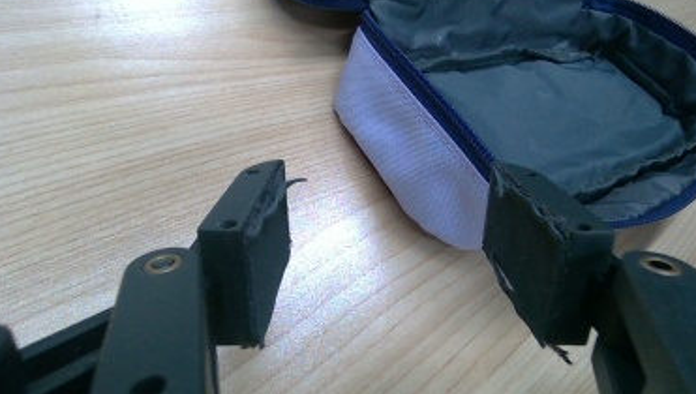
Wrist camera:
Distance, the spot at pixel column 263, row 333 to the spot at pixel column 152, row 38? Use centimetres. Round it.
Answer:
Roughly 15 centimetres
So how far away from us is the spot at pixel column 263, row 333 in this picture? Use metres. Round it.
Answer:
Roughly 0.09 metres
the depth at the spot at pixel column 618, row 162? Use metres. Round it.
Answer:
Roughly 0.20 metres
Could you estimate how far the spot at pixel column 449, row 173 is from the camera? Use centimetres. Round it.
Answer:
Roughly 14 centimetres
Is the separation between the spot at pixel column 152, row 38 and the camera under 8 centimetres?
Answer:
No
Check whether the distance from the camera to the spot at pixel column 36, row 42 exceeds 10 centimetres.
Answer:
Yes
